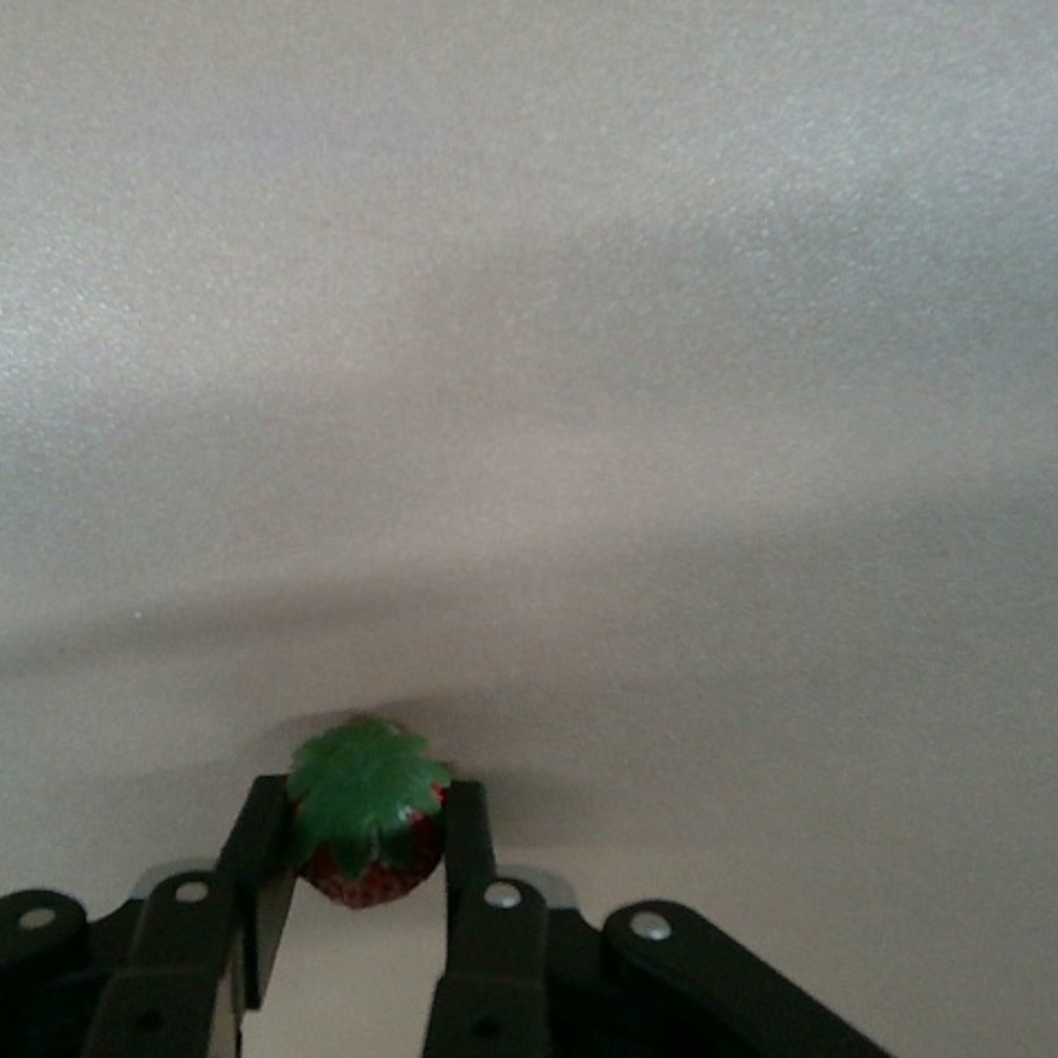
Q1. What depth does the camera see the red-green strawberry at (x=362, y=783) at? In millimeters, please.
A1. 143

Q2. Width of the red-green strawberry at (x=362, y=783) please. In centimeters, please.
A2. 2.6

